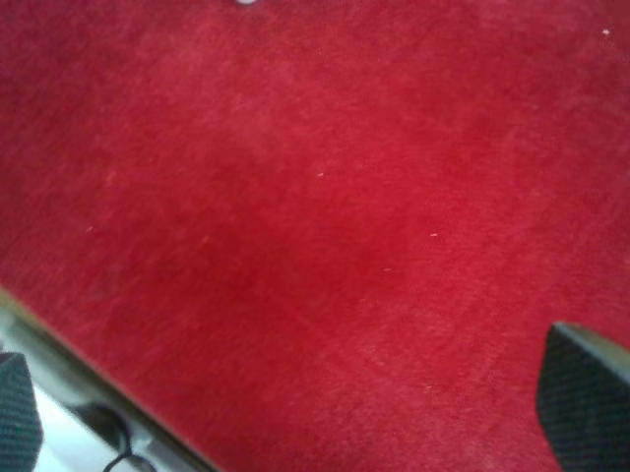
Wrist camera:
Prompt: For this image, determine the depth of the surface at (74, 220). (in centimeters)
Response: 35.7 cm

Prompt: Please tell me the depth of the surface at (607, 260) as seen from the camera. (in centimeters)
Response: 33.8 cm

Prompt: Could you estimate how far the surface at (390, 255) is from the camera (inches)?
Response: 13.6 in

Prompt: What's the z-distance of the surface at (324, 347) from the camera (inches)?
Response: 13.0 in

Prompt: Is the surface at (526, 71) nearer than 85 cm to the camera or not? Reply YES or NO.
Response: YES

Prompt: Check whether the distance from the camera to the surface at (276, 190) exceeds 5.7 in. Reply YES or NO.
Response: YES

